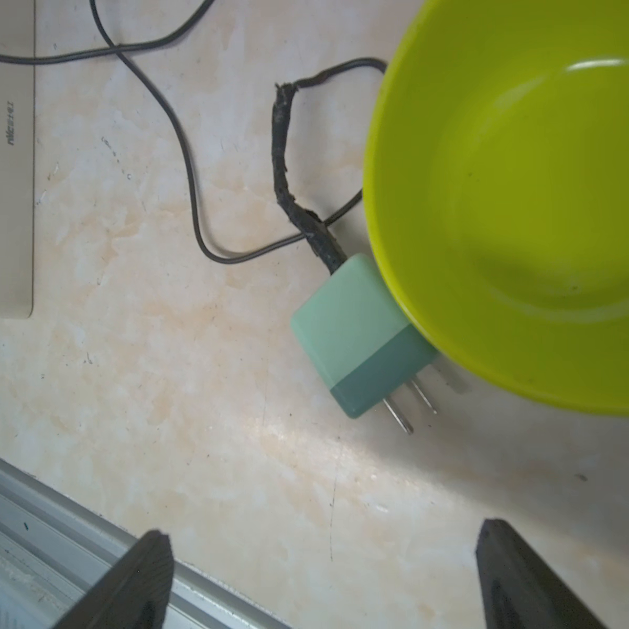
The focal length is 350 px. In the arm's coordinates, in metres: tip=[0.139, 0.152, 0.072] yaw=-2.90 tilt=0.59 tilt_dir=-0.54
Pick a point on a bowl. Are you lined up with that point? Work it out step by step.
Bowl: pixel (570, 218)
Where the gripper would land: (372, 453)
Gap right in the picture ≈ 0.065 m
Gap up in the picture ≈ 0.085 m
Picture right, in the arm's axes = (cos(yaw), sin(yaw)) = (cos(-2.90), sin(-2.90)) = (-0.971, -0.239)
Picture up, in the arm's axes = (-sin(yaw), cos(yaw)) = (0.239, -0.971)
Move = gap right * picture right + gap up * picture up = 0.065 * (-0.971, -0.239) + 0.085 * (0.239, -0.971) = (-0.043, -0.098) m
New position = tip + move = (0.139, 0.152) + (-0.043, -0.098) = (0.096, 0.054) m
Distance to move = sqrt((-0.043)^2 + (-0.098)^2) = 0.107 m
Lined up (within 0.02 m)? 0.107 >= 0.02, so no
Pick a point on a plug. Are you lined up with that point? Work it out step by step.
Plug: pixel (357, 332)
Where the gripper would land: (372, 453)
Gap right in the picture ≈ 0.000 m
Gap up in the picture ≈ 0.049 m
Picture right, in the arm's axes = (cos(yaw), sin(yaw)) = (cos(-2.90), sin(-2.90)) = (-0.971, -0.239)
Picture up, in the arm's axes = (-sin(yaw), cos(yaw)) = (0.239, -0.971)
Move = gap right * picture right + gap up * picture up = 0.000 * (-0.971, -0.239) + 0.049 * (0.239, -0.971) = (0.012, -0.048) m
New position = tip + move = (0.139, 0.152) + (0.012, -0.048) = (0.151, 0.104) m
Distance to move = sqrt(0.012^2 + (-0.048)^2) = 0.049 m
Lined up (within 0.02 m)? 0.049 >= 0.02, so no
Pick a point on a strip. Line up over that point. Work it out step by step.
Strip: pixel (3, 245)
Where the gripper would land: (372, 453)
Gap right in the picture ≈ -0.242 m
Gap up in the picture ≈ 0.097 m
Picture right, in the arm's axes = (cos(yaw), sin(yaw)) = (cos(-2.90), sin(-2.90)) = (-0.971, -0.239)
Picture up, in the arm's axes = (-sin(yaw), cos(yaw)) = (0.239, -0.971)
Move = gap right * picture right + gap up * picture up = -0.242 * (-0.971, -0.239) + 0.097 * (0.239, -0.971) = (0.258, -0.036) m
New position = tip + move = (0.139, 0.152) + (0.258, -0.036) = (0.397, 0.116) m
Distance to move = sqrt(0.258^2 + (-0.036)^2) = 0.260 m
Lined up before the move (within 0.02 m)? 0.260 >= 0.02, so no
